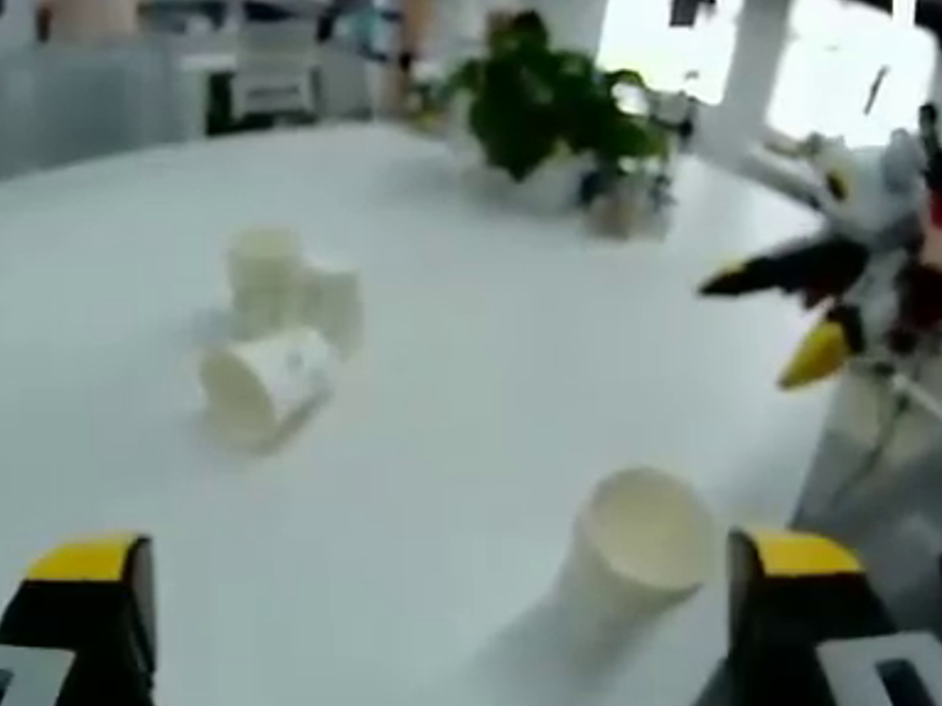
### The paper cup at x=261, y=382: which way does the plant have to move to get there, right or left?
Left.

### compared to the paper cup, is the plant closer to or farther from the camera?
Farther.

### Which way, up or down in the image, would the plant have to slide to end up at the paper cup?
Down.

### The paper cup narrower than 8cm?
Yes.

